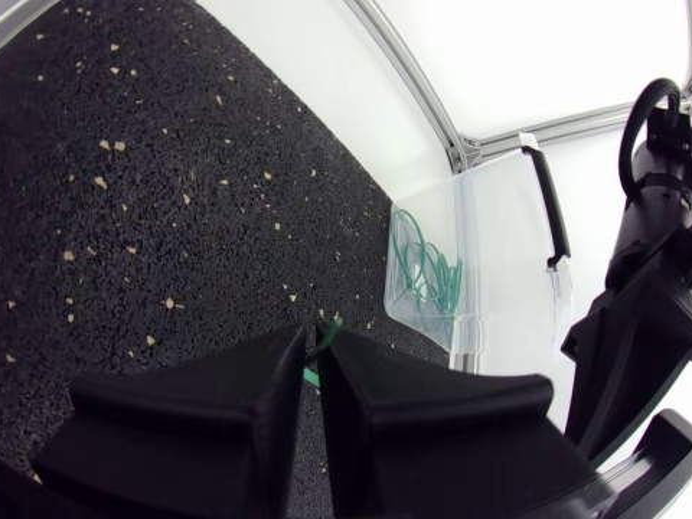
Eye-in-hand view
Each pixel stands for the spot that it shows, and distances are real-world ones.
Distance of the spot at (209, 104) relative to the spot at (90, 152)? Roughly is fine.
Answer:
Approximately 0.09 m
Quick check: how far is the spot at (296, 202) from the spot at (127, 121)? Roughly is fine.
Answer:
Approximately 0.13 m
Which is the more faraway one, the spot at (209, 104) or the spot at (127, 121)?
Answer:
The spot at (209, 104)
